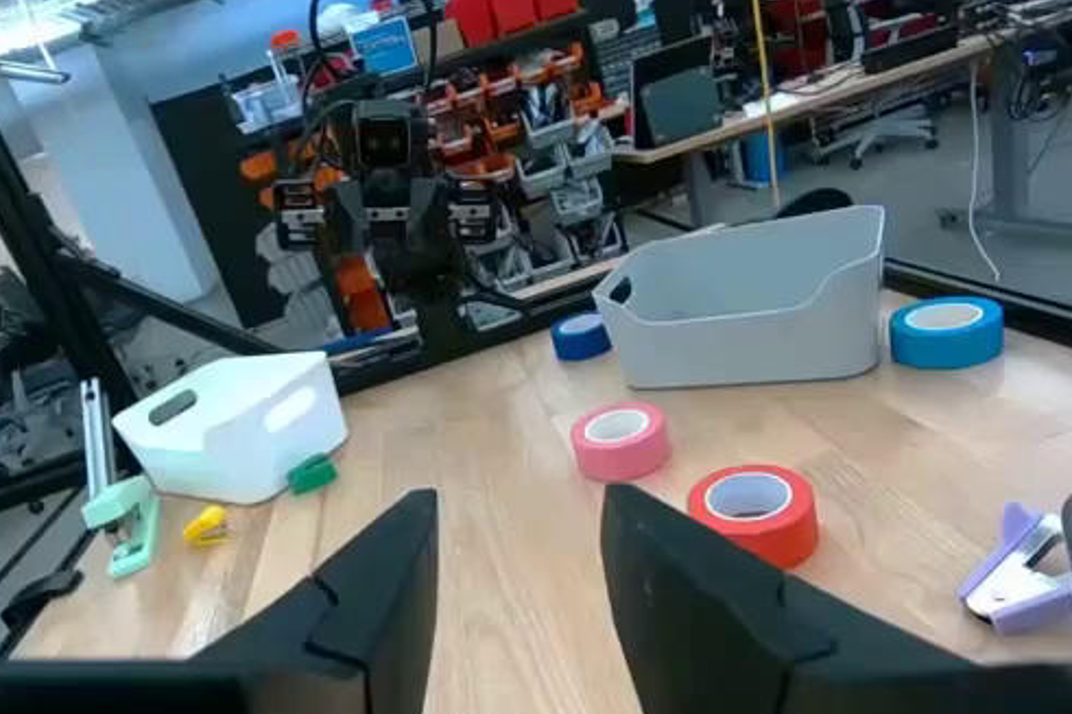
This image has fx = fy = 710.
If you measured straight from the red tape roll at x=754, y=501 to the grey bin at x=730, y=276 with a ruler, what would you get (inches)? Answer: About 12 in, straight-line.
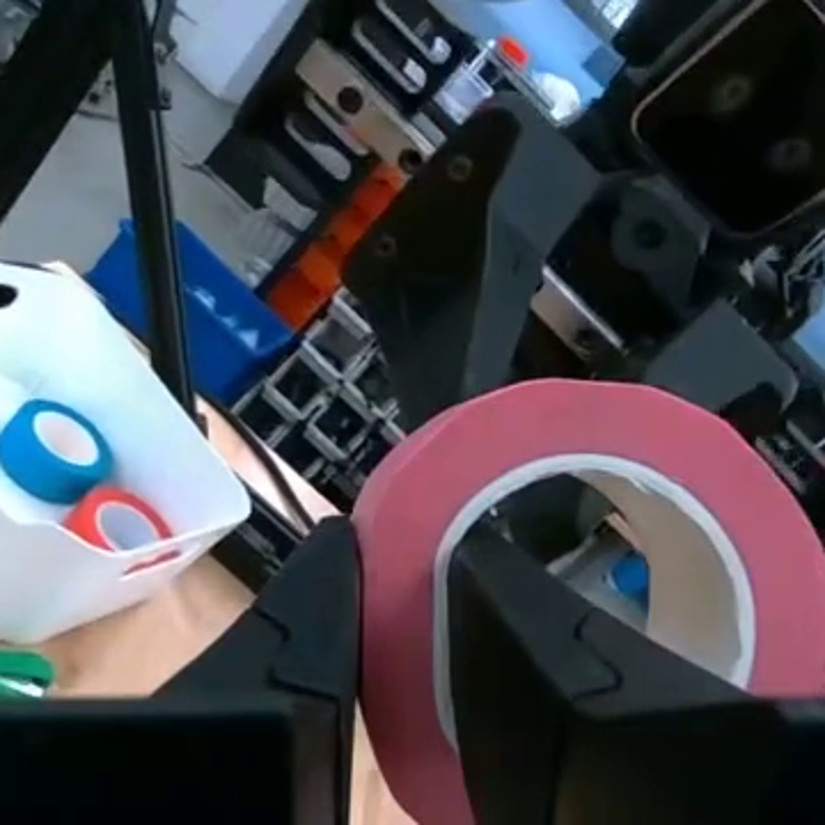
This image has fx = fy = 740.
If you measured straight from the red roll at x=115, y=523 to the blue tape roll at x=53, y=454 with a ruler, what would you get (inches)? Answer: About 2 in, straight-line.
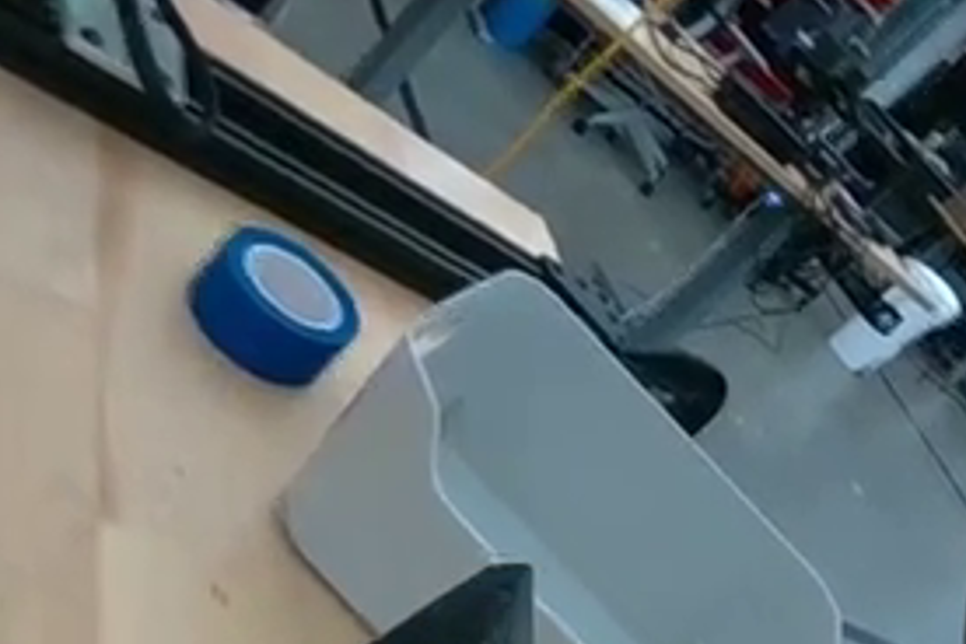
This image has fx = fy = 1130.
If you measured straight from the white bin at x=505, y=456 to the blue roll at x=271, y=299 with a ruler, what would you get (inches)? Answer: About 5 in, straight-line.
